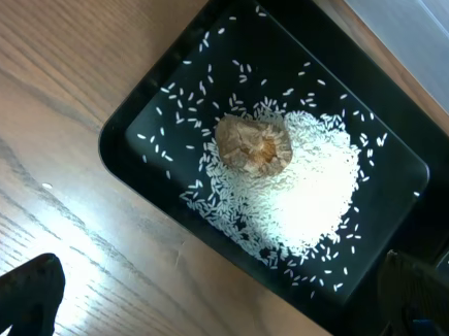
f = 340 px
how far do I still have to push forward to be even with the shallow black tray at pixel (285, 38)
Still 223 mm.
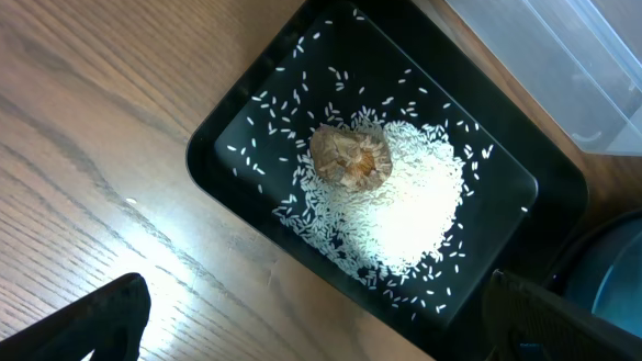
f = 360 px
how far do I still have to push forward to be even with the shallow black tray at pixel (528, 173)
Still 210 mm.
